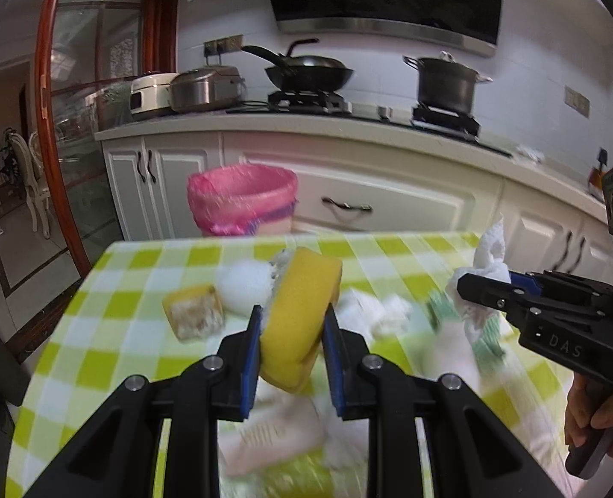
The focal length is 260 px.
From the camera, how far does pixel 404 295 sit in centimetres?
36.7

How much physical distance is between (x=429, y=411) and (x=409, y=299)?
31.5cm

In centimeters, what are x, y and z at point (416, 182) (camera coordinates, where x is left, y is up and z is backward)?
(-25.6, 15.4, -56.1)

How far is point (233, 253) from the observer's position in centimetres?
43.4

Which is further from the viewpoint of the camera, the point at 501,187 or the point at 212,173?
the point at 212,173

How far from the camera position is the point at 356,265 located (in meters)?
0.423

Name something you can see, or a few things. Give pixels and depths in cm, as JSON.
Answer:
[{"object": "worn sponge", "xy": [194, 318], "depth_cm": 27.0}, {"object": "green-checked table", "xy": [124, 301], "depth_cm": 31.6}, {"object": "yellow sponge", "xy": [301, 309], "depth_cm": 12.1}, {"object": "white packet", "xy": [273, 437], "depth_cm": 16.5}, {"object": "pink liner", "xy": [243, 198], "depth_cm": 46.3}]

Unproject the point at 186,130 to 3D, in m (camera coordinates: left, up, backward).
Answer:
(0.358, 0.357, -0.675)

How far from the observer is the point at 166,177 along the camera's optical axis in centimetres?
83.9

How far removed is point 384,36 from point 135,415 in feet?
4.142

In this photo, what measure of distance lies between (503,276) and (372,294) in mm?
228

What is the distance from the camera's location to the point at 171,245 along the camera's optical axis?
0.447 metres

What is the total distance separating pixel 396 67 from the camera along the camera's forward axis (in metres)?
0.866

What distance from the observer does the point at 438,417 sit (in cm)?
6.1

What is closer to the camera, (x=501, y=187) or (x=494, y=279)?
(x=494, y=279)

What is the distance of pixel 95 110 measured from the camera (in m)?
0.914

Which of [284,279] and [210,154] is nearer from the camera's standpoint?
[284,279]

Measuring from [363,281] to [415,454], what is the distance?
1.156 ft
